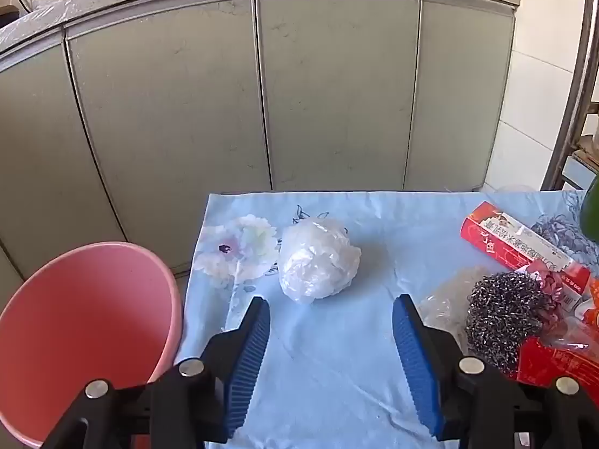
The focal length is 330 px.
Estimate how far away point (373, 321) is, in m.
0.245
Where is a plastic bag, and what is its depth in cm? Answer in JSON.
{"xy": [319, 262], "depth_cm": 23.3}
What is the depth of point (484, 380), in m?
0.069
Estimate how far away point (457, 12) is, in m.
0.716
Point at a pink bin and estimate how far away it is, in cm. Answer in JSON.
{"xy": [99, 311], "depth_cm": 31.6}
